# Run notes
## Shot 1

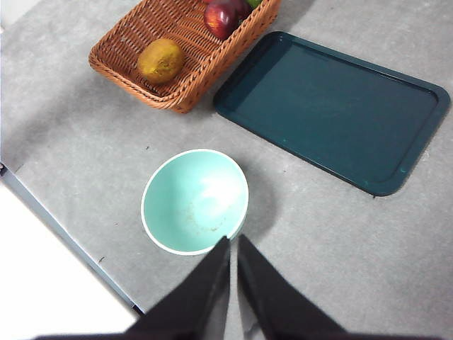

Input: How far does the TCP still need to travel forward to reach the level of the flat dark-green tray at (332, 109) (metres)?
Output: Around 0.306 meters forward.
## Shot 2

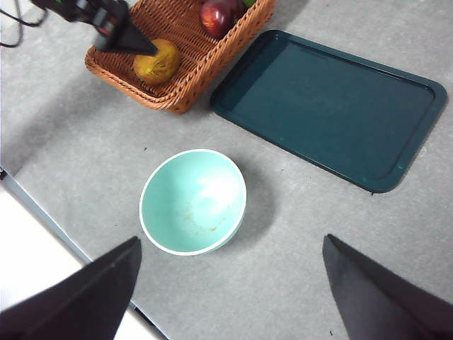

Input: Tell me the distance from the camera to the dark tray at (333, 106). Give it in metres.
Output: 0.410 meters.
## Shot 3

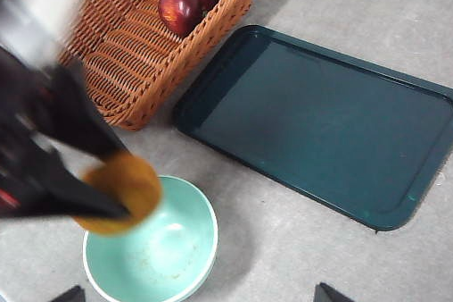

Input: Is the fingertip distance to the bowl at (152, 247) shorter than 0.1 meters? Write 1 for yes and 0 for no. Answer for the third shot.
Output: 0
